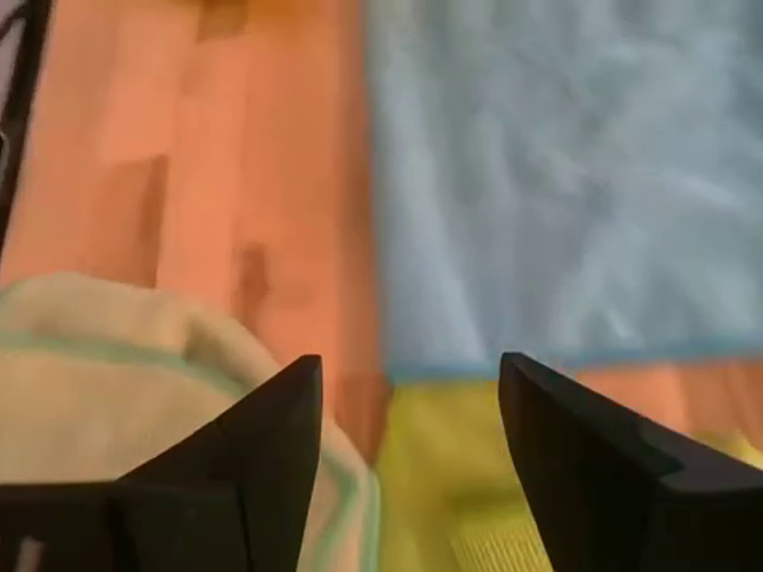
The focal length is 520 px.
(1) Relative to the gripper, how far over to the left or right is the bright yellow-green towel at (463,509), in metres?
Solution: right 0.024
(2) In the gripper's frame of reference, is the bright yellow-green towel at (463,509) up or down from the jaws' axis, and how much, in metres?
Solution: down 0.085
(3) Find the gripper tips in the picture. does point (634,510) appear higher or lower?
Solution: lower
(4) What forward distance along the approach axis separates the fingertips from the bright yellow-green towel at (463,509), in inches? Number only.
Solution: 2.0
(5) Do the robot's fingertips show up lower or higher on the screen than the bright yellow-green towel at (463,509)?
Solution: higher
